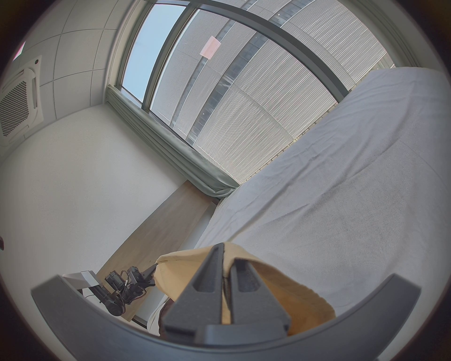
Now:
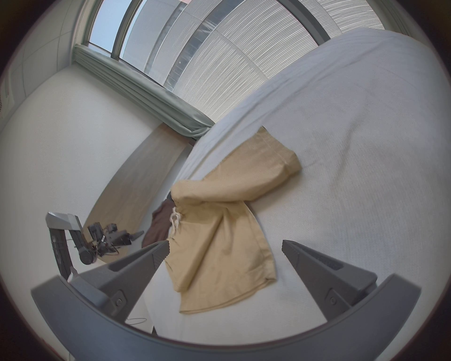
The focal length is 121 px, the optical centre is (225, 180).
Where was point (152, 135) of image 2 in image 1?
[177, 192]
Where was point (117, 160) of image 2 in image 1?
[140, 214]
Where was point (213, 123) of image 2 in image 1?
[238, 185]
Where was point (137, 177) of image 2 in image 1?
[158, 235]
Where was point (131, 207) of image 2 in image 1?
[149, 265]
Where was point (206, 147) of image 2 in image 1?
[231, 217]
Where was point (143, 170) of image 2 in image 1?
[165, 228]
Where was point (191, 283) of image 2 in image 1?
out of view
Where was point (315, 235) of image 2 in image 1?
out of view
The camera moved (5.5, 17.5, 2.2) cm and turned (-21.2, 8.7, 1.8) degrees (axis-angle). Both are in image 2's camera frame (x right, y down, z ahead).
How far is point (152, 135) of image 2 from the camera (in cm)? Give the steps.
Same point in image 1: (177, 192)
Lens distortion: too large to triangulate
Depth by eye ~ 111.5 cm
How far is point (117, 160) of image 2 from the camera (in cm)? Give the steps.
Same point in image 1: (140, 214)
Lens distortion: too large to triangulate
Depth by eye ~ 86.1 cm
